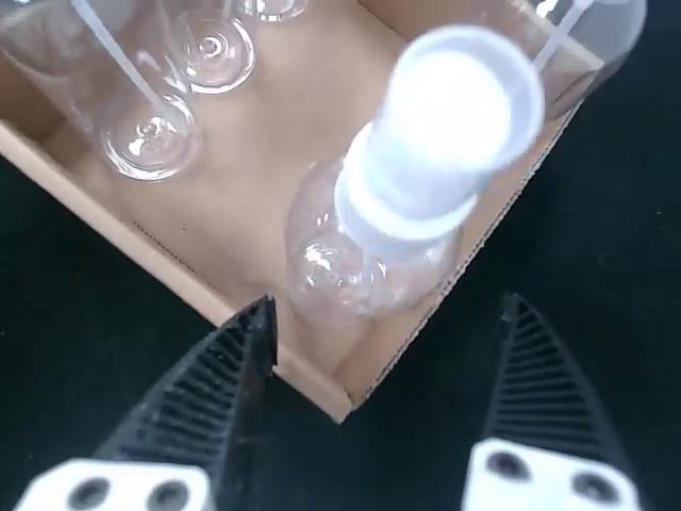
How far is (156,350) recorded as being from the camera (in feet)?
0.583

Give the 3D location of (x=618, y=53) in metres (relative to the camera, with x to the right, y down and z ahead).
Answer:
(0.073, -0.051, 0.125)

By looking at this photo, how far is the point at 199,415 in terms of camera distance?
0.092 m

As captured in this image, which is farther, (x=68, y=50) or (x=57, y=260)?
(x=57, y=260)

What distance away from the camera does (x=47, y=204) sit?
183 mm

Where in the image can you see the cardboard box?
(319, 384)

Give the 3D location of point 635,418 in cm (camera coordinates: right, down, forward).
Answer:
(11.8, 6.6, 19.0)

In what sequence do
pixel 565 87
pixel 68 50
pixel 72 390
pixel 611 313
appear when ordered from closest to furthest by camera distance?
pixel 68 50 < pixel 565 87 < pixel 72 390 < pixel 611 313

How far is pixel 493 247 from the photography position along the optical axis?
0.197 meters

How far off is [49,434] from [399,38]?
20.7 cm

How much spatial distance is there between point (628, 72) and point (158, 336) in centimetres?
23.1

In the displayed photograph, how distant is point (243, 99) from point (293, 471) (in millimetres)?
146

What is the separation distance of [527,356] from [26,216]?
179 millimetres

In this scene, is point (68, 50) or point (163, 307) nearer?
point (68, 50)

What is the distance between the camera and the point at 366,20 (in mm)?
212

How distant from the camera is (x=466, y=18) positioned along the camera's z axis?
0.567 feet

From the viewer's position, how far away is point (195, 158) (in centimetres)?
19.2

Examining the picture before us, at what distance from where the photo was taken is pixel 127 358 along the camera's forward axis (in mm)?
176
